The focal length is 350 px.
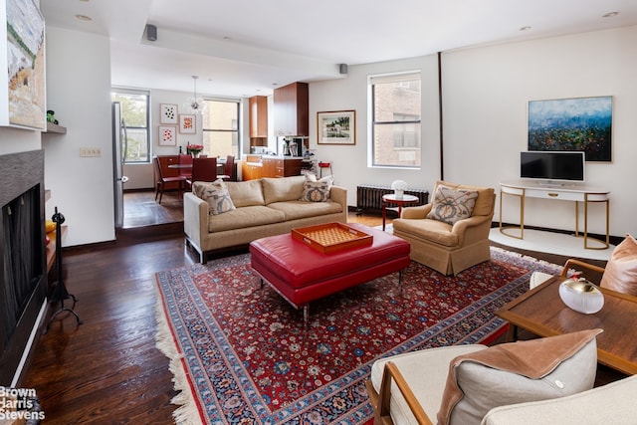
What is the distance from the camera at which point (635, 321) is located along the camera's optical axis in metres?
1.70

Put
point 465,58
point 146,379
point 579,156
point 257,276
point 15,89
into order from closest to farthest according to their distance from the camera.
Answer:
point 15,89, point 146,379, point 257,276, point 579,156, point 465,58

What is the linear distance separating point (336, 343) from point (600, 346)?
1.37 m

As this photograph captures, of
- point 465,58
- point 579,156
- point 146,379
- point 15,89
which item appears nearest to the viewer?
point 15,89

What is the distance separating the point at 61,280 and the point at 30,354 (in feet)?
2.48

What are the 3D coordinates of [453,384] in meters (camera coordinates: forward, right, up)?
(0.86, 0.33, -0.42)

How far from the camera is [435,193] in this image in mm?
4078

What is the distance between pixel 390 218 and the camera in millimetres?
6348

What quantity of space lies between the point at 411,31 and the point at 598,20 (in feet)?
7.08

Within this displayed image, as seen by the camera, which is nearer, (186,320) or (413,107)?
(186,320)

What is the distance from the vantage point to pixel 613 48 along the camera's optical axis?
4461 mm

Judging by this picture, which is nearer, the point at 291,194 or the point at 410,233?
the point at 410,233

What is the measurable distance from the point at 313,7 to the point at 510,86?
317 centimetres

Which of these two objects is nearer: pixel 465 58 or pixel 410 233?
pixel 410 233

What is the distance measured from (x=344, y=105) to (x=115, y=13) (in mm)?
4122

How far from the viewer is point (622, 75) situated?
445 cm

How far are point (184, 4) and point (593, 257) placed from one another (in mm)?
5367

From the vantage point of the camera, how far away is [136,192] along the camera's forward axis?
8.01 meters

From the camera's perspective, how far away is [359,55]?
5.86 m

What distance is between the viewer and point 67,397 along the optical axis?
5.84 feet

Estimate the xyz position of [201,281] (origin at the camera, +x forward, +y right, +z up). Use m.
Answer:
(3.29, -1.09, -0.64)

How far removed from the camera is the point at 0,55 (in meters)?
1.38

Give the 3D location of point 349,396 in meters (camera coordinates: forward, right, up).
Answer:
(1.81, 0.16, -0.95)
